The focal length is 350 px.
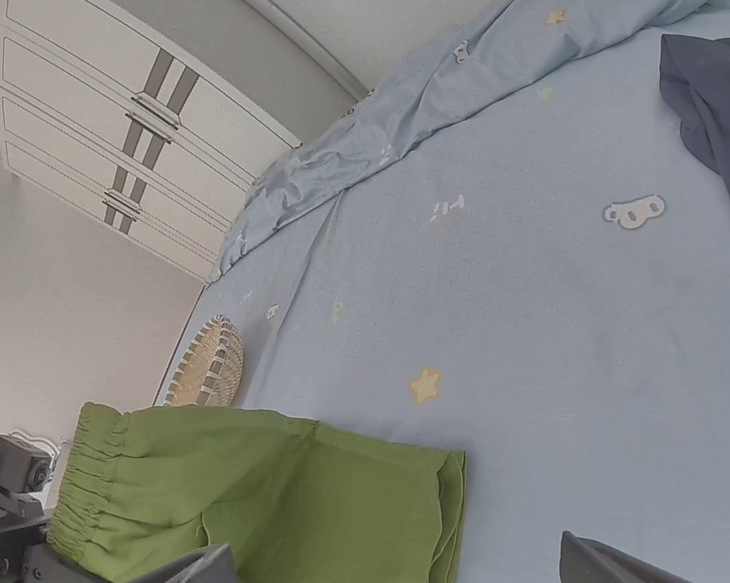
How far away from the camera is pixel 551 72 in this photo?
0.470 metres

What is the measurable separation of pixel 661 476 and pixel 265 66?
1683mm

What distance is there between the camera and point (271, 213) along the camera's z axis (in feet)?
3.211

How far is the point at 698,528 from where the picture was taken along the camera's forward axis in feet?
0.356

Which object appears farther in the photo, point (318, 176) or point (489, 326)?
point (318, 176)

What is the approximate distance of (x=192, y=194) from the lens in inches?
69.81

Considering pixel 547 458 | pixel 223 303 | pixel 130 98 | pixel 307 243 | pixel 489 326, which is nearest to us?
pixel 547 458

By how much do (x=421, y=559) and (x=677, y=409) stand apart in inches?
7.87

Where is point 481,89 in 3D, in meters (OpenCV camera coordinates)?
(0.179, -0.333, 0.534)

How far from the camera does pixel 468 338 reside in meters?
0.306

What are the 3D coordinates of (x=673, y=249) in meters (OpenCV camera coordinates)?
(0.225, -0.044, 0.210)

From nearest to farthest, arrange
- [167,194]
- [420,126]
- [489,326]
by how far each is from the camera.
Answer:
1. [489,326]
2. [420,126]
3. [167,194]

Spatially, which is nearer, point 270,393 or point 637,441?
point 637,441

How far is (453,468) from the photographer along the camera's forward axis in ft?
0.751

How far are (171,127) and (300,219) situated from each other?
3.375ft

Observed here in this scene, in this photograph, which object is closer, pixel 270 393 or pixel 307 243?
pixel 270 393

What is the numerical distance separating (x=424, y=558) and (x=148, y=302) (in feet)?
9.172

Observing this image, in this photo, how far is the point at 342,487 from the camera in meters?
0.281

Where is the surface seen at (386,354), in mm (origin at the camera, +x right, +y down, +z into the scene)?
(23, 66, 374)

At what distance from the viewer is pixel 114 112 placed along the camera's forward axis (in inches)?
54.14

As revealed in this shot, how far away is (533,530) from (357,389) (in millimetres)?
238

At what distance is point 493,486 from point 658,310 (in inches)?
6.67

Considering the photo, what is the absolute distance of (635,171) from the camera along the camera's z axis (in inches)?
10.68
